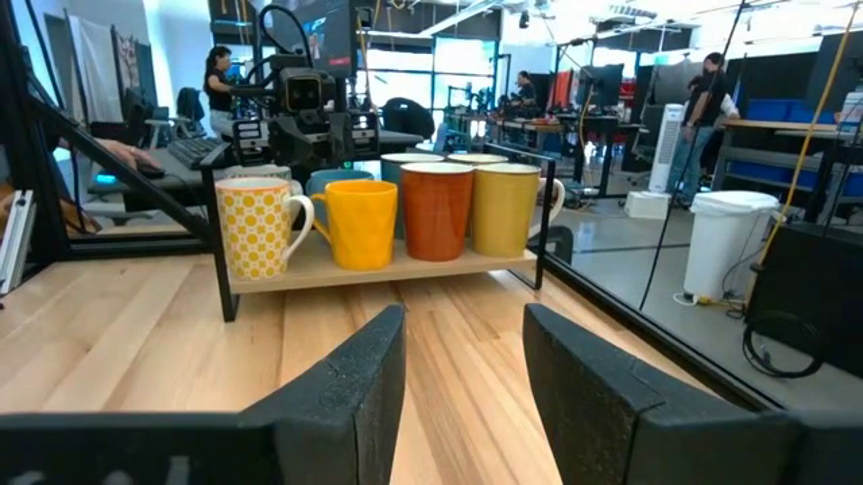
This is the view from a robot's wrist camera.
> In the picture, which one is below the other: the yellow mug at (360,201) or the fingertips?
In the picture, the fingertips are below the yellow mug at (360,201).
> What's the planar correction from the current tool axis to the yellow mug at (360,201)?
It's 3.5 inches left and 2.9 inches down in the gripper's frame.
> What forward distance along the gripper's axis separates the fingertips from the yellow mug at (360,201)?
15.4 inches.
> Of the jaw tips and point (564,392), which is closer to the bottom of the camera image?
Point (564,392) is nearer the bottom of the camera image than the jaw tips.
